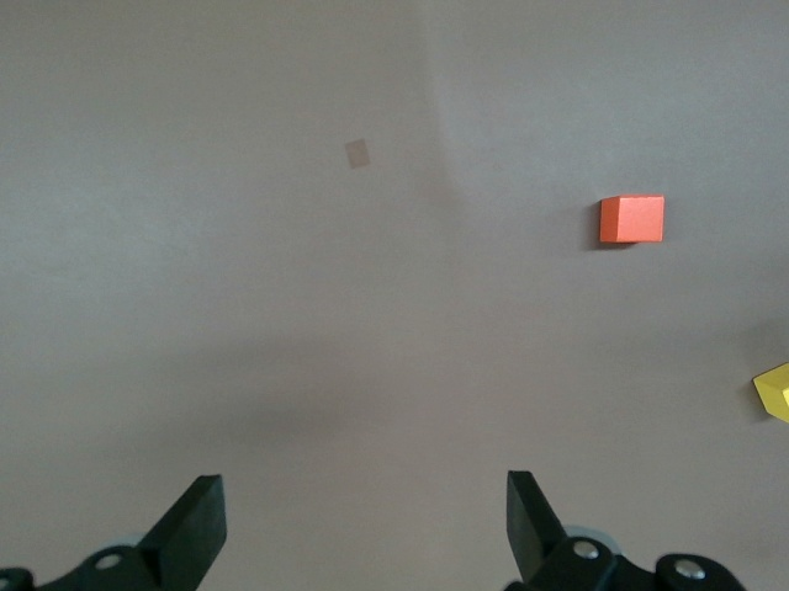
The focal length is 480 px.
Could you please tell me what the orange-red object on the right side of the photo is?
It is a small cube-shaped block.
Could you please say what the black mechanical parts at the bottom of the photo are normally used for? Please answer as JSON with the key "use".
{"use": "grasping and holding objects"}
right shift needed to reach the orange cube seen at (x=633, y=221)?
yes
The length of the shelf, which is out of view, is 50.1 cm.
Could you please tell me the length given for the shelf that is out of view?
The shelf's length is given as 50.1 cm.
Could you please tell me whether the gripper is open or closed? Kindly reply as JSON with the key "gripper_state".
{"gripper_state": "open"}
